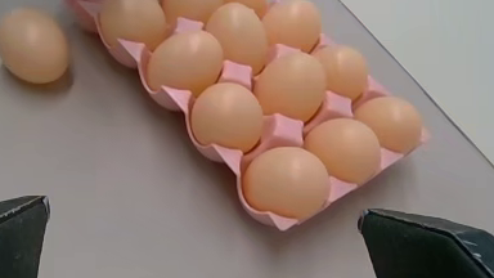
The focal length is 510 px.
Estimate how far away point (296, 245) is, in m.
0.270
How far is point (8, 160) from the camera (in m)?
0.268
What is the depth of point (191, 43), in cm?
28.4
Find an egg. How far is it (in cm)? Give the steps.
Location: (32, 46)
Edge pixels: (2, 61), (62, 31)
Size in the image = sqrt((62 - 2)**2 + (61 - 31)**2) = 67 px
True size ~ 3.8 cm
Depth = focal length * true size / size in the image = 510 * 3.8 / 67 = 28.9 cm
